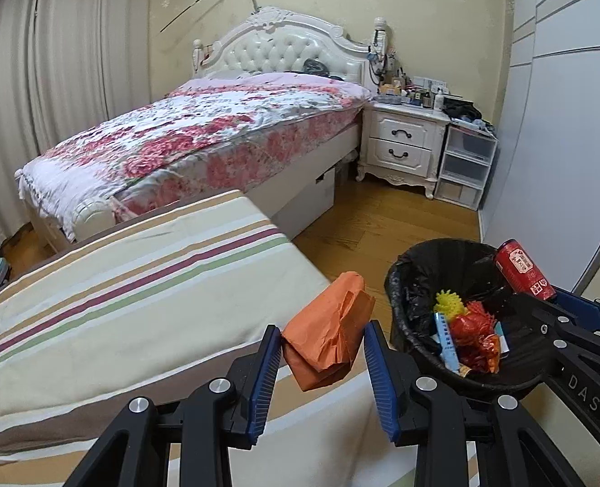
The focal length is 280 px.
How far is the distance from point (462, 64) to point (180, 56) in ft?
9.088

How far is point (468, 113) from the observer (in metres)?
1.339

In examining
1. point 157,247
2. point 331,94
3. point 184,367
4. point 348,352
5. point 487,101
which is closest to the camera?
point 348,352

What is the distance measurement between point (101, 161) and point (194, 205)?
457 millimetres

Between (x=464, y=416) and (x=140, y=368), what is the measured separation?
0.215 m

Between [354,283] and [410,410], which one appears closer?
[410,410]

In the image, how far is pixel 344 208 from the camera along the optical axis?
1.589 m

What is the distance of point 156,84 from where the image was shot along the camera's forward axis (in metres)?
2.510

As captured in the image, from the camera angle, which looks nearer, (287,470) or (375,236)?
(287,470)

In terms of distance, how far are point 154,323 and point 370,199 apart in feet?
5.242

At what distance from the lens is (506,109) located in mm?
1186

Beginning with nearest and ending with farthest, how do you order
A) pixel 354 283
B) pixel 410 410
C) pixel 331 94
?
pixel 410 410 → pixel 354 283 → pixel 331 94

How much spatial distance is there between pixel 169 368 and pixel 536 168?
3.553ft

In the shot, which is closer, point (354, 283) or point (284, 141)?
point (354, 283)

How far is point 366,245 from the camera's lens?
51.73 inches

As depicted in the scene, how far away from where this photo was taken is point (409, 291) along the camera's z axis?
1.167ft

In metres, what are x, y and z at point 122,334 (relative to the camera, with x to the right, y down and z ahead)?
(-0.159, 0.076, 0.201)

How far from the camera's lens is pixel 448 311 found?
36.4 cm

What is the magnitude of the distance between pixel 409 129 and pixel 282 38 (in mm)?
1317

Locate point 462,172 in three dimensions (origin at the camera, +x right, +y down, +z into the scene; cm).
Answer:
(102.4, -47.2, 152.7)

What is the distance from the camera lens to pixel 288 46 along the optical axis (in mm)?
1842

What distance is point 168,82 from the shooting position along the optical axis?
2.612 m

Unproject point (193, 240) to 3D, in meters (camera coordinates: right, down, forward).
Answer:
(-0.123, -0.005, 0.304)
